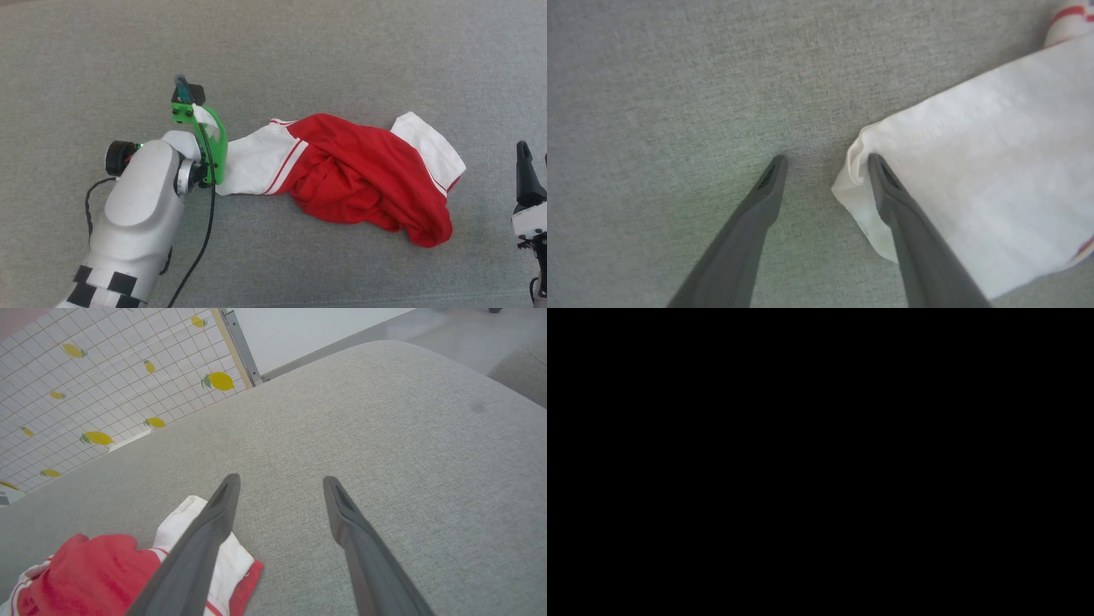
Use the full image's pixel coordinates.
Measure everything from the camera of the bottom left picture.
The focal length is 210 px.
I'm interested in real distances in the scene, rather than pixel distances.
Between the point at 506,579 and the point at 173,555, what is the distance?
203 millimetres

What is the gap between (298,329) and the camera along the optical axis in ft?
3.14

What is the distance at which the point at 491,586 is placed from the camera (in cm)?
13.2

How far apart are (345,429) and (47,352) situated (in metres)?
0.97

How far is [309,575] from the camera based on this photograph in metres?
0.16

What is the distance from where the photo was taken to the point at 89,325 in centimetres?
63.2

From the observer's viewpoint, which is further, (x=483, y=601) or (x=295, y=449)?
(x=295, y=449)

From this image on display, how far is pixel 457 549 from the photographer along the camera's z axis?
150mm

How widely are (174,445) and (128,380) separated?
0.64m

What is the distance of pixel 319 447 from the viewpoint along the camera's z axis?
0.24m

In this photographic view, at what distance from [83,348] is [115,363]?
9.8cm

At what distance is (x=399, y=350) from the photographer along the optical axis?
341 millimetres

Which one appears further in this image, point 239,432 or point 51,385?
point 51,385

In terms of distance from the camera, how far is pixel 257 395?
36.4 cm

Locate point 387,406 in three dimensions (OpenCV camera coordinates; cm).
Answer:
(13.7, -6.5, 25.7)

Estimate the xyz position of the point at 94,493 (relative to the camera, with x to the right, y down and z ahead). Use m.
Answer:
(-0.282, 0.052, 0.322)

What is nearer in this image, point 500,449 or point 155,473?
point 500,449
